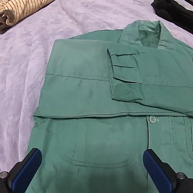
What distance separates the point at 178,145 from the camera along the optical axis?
184mm

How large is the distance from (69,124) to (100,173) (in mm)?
103

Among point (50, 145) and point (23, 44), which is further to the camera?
point (23, 44)

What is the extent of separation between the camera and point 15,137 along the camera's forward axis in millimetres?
218

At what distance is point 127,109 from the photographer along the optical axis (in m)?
0.221

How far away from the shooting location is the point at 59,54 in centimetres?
28.3

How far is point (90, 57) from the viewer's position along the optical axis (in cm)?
27.5

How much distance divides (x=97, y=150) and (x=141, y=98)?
0.425 feet

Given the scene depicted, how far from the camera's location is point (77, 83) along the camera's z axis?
25.0 centimetres

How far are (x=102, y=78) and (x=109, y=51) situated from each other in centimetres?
7.4

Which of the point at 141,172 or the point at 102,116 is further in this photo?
the point at 102,116

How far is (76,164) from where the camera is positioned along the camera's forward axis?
180mm

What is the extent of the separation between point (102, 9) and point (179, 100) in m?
0.443

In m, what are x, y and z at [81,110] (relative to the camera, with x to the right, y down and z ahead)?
(-0.028, 0.026, 0.223)

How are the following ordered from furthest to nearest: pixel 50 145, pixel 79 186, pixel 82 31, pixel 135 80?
pixel 82 31 > pixel 135 80 > pixel 50 145 > pixel 79 186

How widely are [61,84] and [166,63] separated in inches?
9.96

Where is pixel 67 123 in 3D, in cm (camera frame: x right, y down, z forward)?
(-5.4, 4.8, 21.6)

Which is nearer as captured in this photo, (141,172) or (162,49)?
(141,172)

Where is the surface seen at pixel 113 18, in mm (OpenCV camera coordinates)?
(62, -281, 371)

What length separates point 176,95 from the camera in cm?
22.6

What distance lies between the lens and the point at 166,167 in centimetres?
7.0

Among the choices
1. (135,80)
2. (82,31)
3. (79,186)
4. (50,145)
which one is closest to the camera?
(79,186)

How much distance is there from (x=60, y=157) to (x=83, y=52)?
0.233 metres
